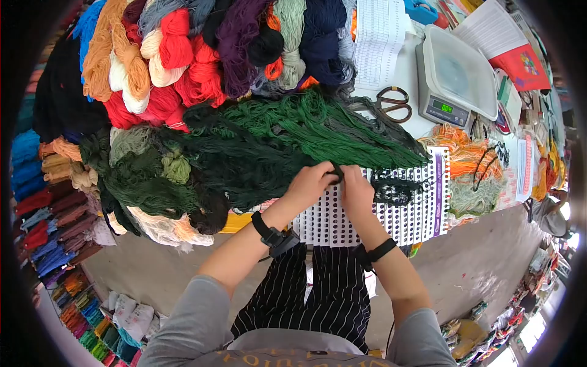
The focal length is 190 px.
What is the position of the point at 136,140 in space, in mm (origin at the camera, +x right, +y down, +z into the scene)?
(-411, -119, 345)

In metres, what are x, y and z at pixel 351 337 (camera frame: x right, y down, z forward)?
(0.149, 0.410, 0.370)

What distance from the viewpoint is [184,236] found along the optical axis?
477 mm

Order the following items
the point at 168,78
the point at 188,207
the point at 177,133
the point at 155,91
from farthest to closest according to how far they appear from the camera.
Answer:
the point at 188,207, the point at 177,133, the point at 155,91, the point at 168,78

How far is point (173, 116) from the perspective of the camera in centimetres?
33.0

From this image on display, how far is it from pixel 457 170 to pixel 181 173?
0.766 metres

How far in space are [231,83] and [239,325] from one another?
0.601m

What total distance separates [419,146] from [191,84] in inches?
20.81

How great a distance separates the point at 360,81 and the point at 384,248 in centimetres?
40.0

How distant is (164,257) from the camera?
4.390ft

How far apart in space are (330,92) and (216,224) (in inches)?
18.05

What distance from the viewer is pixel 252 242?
1.108 feet

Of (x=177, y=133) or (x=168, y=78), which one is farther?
(x=177, y=133)

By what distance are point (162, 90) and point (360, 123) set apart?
45.1 centimetres

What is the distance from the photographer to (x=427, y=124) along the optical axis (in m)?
0.422

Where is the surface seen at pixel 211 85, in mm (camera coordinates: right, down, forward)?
(-156, -186, 286)

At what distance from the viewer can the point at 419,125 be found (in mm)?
424

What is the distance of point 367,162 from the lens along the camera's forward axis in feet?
1.369

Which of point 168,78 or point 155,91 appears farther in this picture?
point 155,91

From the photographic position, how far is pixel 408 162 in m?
0.394

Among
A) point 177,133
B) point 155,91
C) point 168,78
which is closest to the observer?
point 168,78

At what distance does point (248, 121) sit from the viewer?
39.0 cm

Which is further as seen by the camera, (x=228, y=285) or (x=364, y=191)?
(x=364, y=191)
